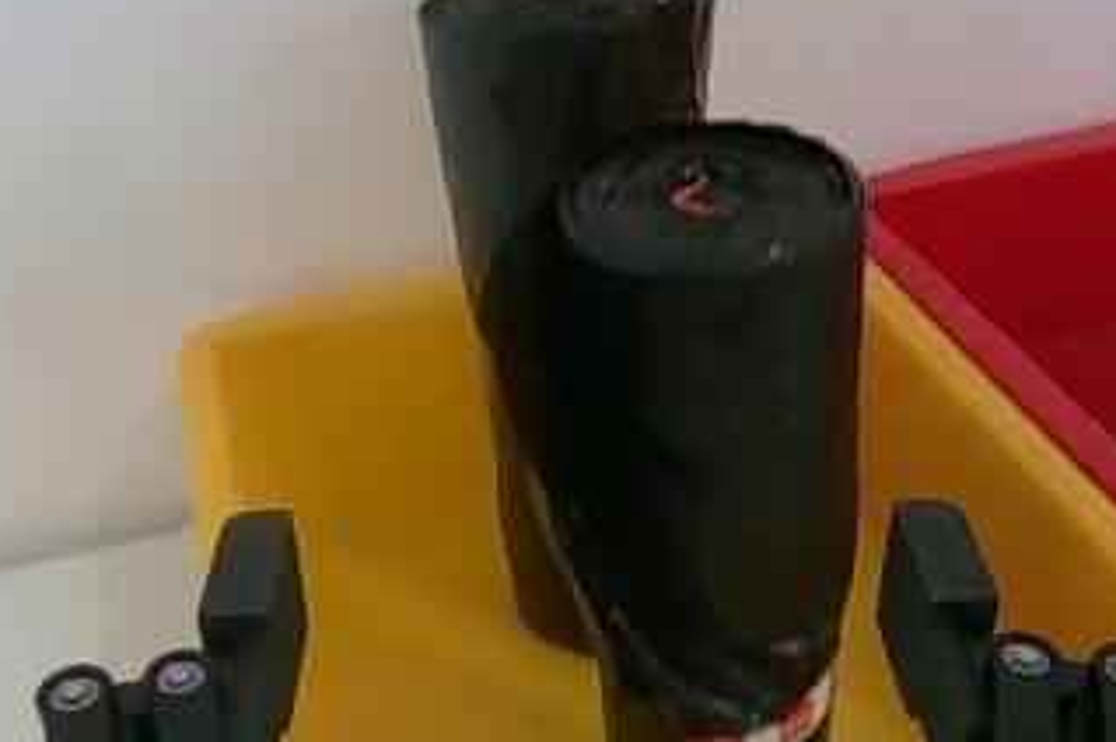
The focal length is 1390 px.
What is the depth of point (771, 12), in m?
0.38
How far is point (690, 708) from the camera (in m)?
0.22
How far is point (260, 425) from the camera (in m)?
0.37
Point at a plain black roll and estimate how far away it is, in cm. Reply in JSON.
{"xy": [687, 397], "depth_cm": 18.8}
